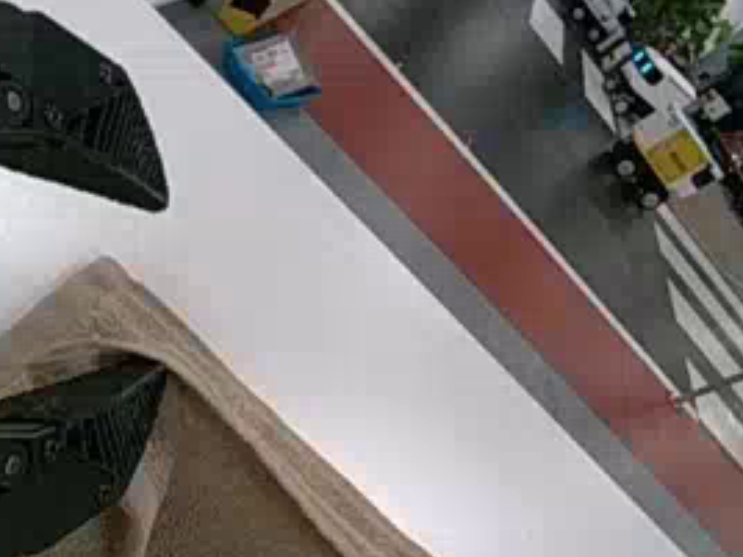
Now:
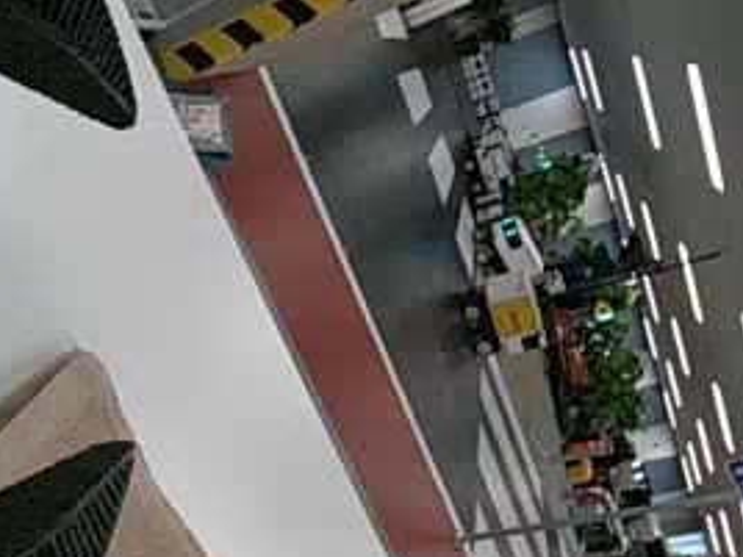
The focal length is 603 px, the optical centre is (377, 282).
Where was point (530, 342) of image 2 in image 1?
[702, 177]
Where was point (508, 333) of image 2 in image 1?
[674, 177]
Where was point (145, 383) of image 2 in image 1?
[188, 297]
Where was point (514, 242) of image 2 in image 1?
[652, 77]
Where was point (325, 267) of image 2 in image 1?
[451, 168]
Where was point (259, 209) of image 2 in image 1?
[365, 132]
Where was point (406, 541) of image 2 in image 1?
[619, 413]
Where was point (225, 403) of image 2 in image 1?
[302, 300]
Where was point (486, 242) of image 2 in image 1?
[621, 89]
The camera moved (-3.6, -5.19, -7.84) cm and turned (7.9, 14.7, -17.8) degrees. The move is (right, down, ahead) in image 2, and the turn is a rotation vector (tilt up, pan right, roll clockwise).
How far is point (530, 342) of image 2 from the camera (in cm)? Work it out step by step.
In image 1: (702, 177)
Lens distortion: small
Corrected for the turn = (702, 177) rotated by (-7.9, -14.7, 17.8) degrees = (526, 337)
Shift in y = 337 - 342 = -5 px, too small to triangulate
Depth by eye ~ 567.1 cm
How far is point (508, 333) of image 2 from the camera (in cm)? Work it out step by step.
In image 1: (674, 177)
Lens distortion: small
Corrected for the turn = (674, 177) rotated by (-7.9, -14.7, 17.8) degrees = (504, 330)
Shift in x = 504 - 508 = -4 px, too small to triangulate
Depth by eye ~ 562.9 cm
